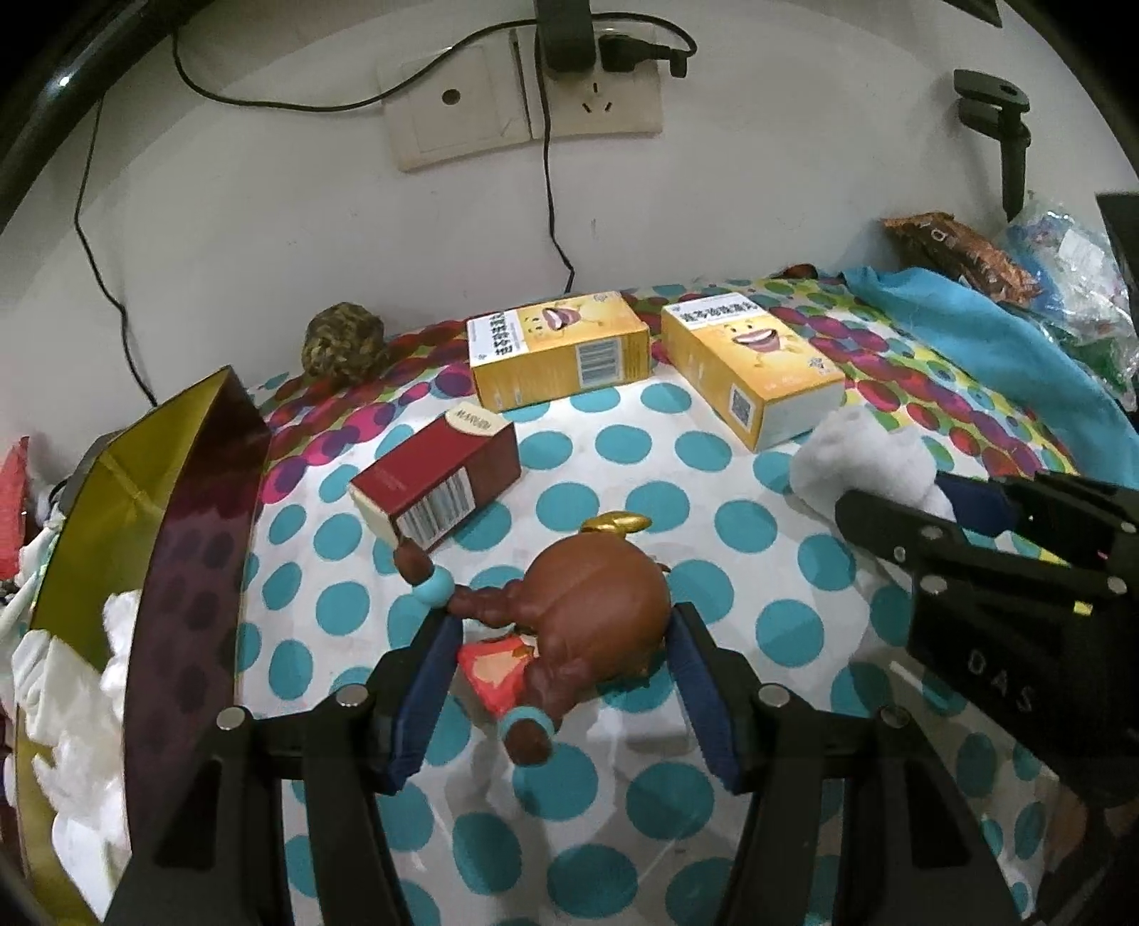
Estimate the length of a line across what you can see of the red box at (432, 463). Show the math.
Actual size ≈ 3.7 cm
Endpoints: (412, 436), (470, 515)
Apparent size = √((470 − 412)² + (515 − 436)²) = 98 px
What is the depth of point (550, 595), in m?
0.107
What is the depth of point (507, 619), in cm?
11.0
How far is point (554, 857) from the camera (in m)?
0.088
